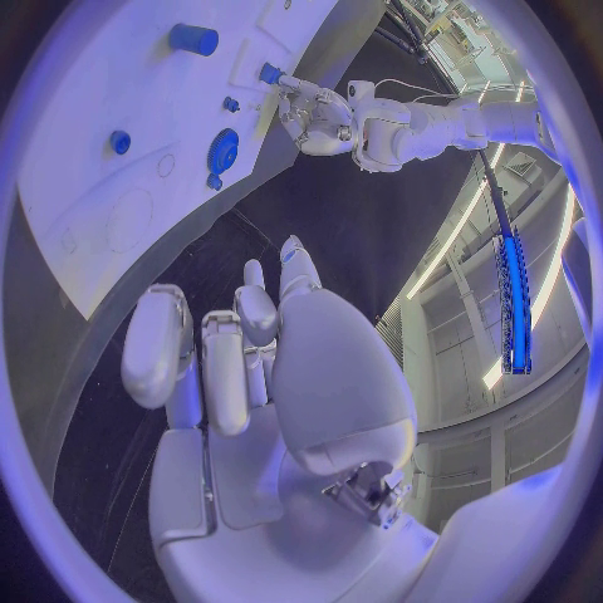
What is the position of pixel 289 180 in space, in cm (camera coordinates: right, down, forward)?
(-3.3, -54.6, 86.8)

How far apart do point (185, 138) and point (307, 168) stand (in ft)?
2.746

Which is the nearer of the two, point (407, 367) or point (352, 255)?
point (352, 255)

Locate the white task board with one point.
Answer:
(101, 189)

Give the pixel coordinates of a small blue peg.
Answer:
(121, 142)

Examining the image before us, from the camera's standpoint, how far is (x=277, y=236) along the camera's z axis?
1044 millimetres

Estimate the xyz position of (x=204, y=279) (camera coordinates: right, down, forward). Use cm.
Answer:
(-43.9, -8.3, 74.9)

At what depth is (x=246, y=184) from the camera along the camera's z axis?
0.400 metres

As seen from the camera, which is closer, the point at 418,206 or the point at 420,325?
the point at 418,206

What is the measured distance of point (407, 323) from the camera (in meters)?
1.904

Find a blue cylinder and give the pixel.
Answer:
(194, 38)

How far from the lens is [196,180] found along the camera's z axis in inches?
7.91

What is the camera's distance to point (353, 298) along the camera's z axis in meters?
1.195

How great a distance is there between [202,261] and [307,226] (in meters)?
0.616

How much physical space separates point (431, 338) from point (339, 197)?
2.644 meters

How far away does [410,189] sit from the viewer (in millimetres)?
788

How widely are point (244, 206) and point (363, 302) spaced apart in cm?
98.3

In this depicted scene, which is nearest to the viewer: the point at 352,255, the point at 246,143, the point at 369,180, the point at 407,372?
the point at 246,143

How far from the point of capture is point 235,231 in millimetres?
946

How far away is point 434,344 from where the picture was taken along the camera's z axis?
2.220 meters
